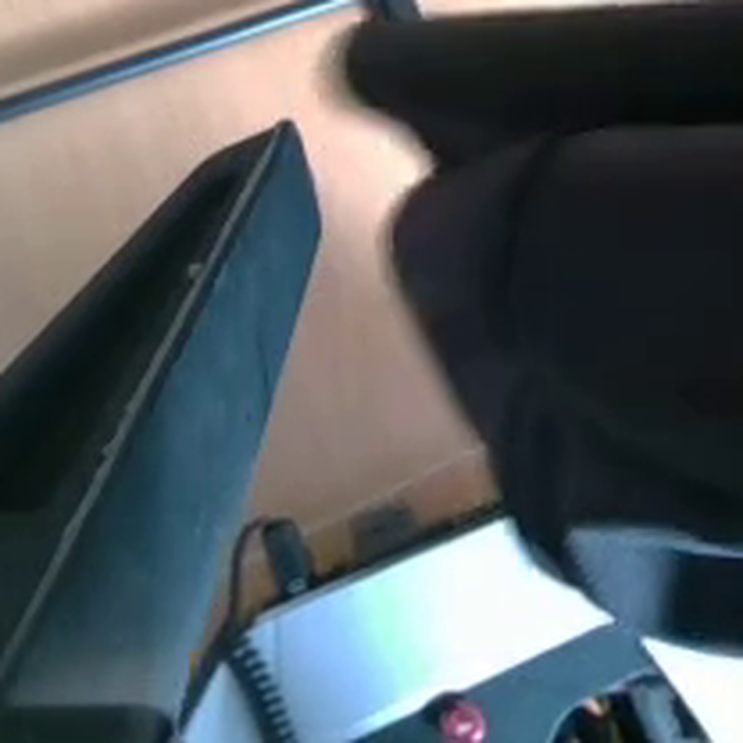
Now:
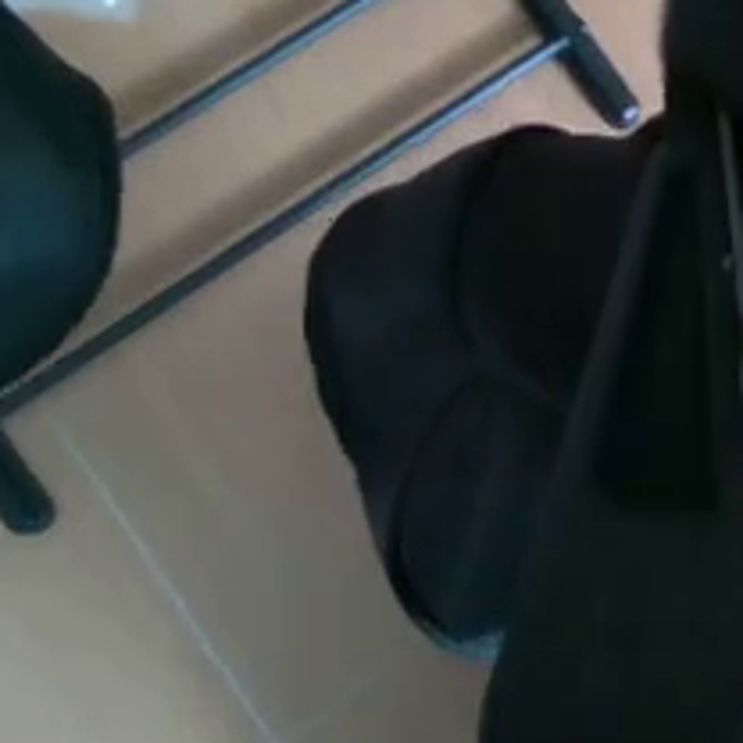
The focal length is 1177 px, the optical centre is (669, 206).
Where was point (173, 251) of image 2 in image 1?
out of view
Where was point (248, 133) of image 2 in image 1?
out of view
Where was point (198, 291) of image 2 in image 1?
out of view
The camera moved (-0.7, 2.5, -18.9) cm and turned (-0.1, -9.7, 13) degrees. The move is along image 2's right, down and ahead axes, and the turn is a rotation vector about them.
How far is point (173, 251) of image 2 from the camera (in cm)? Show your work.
In image 1: out of view, so can't triangulate
Depth by eye: about 126.8 cm
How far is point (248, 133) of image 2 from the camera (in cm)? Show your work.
In image 1: out of view, so can't triangulate
Depth by eye: about 130.3 cm
